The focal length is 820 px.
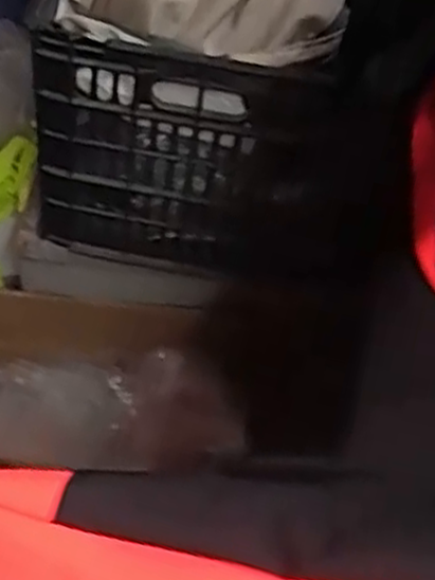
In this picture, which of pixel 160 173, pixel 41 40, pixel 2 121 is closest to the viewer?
pixel 41 40

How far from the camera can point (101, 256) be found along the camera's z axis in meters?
0.90

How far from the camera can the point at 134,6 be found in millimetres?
770

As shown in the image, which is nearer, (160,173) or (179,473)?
(179,473)

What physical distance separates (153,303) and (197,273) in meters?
0.10

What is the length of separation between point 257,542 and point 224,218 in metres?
0.51

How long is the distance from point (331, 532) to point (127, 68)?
0.48 m

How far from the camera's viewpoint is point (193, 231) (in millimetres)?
861

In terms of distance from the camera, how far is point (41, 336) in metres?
1.05

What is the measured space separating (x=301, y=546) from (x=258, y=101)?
0.46 m

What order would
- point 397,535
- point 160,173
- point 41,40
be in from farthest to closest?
point 160,173
point 41,40
point 397,535

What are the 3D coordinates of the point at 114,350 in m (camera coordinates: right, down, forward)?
(-0.129, 0.076, 1.028)

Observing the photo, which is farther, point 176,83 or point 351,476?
point 176,83

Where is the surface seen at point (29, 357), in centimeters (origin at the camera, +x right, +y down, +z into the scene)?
(-24.4, 8.7, 105.3)

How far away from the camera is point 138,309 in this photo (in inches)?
39.20

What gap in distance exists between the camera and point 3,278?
1.05m

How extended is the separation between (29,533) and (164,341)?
65.5 cm

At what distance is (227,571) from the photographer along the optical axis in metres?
0.35

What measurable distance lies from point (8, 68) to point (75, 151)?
341 millimetres

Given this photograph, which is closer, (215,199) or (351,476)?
(351,476)

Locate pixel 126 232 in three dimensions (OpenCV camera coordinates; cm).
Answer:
(-9.8, -6.2, 87.0)

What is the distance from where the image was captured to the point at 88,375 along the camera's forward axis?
3.419 feet

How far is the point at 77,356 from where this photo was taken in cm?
104.3
